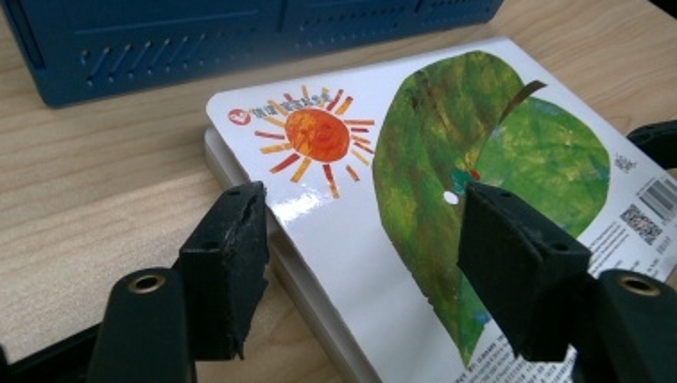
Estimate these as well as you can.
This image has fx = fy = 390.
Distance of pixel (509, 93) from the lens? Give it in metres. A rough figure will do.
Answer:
0.18 metres
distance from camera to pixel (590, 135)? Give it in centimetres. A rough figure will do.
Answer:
18 centimetres
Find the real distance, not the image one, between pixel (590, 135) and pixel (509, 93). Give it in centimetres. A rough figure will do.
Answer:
4 centimetres
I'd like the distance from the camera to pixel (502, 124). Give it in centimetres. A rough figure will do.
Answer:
17 centimetres
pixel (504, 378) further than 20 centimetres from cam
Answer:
no
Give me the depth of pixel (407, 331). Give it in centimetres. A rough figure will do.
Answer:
9 centimetres
